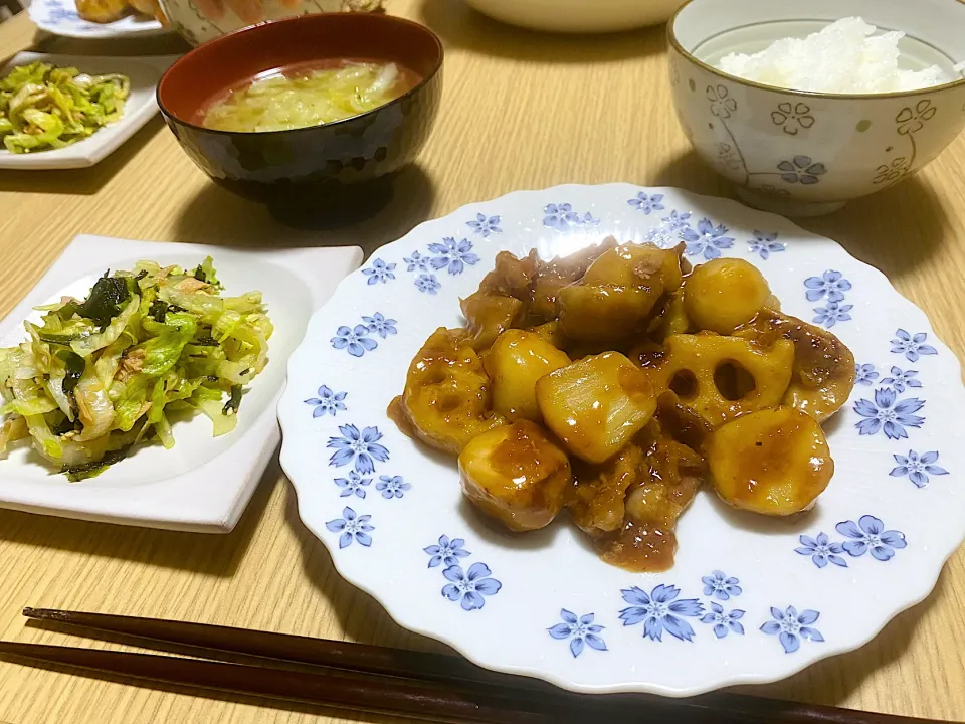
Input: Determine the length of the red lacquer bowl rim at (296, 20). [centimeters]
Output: 12.5
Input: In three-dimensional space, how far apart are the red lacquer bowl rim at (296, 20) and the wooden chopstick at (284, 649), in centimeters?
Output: 29.3
